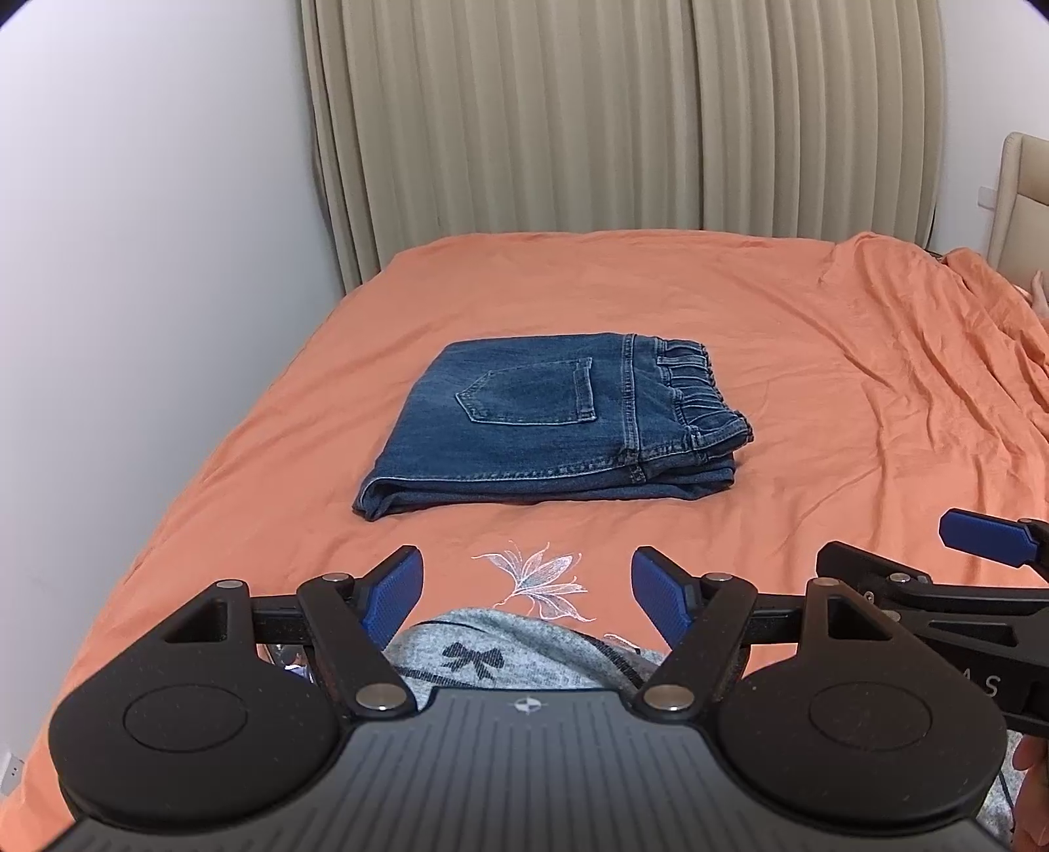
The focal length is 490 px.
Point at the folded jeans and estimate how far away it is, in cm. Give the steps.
Pixel: (558, 426)
Edges: (390, 432), (737, 410)
Apparent size = √((737 − 390)² + (432 − 410)²) = 348 px
Real size ≈ 38.0 cm
Distance = focal length × real size / apparent size = 490 × 38.0 / 348 = 53.5 cm
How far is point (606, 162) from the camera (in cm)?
146.9
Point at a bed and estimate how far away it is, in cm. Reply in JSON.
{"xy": [787, 367], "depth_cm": 63.3}
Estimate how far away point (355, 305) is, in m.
0.843
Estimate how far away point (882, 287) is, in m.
0.750
